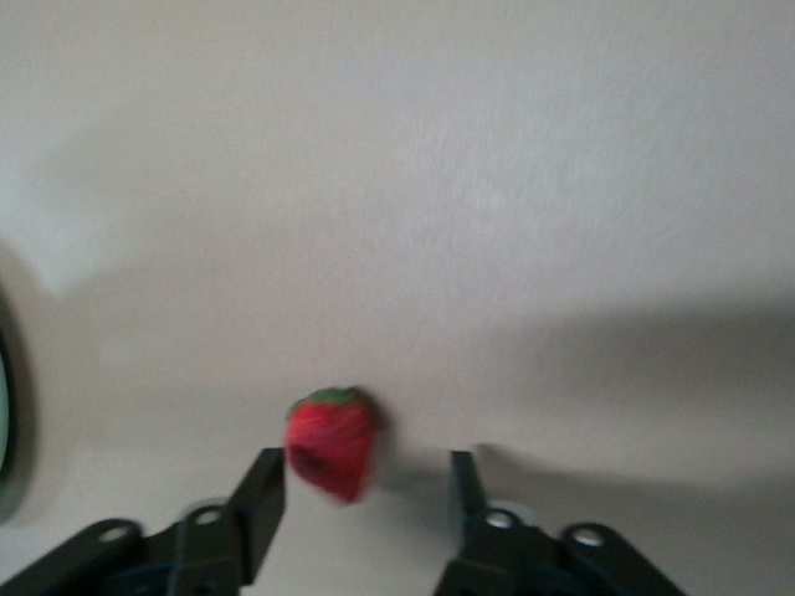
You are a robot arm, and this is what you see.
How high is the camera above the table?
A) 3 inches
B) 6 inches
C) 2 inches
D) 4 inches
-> B) 6 inches
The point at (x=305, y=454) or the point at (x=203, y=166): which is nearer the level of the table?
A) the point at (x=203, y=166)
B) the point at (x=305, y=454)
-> A) the point at (x=203, y=166)
